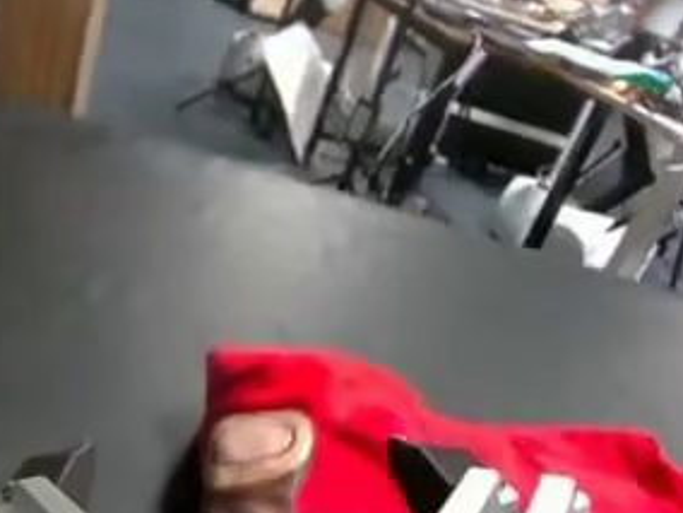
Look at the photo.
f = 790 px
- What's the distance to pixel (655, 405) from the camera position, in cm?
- Its depth is about 49.6 cm.
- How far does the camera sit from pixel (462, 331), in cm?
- That's 48.9 cm.
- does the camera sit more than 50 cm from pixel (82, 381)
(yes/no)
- no
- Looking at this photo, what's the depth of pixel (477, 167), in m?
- Maybe 4.108 m.
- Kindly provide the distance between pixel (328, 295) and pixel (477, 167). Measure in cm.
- About 373.3 cm apart.
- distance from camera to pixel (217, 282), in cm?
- 42.5 cm, roughly.
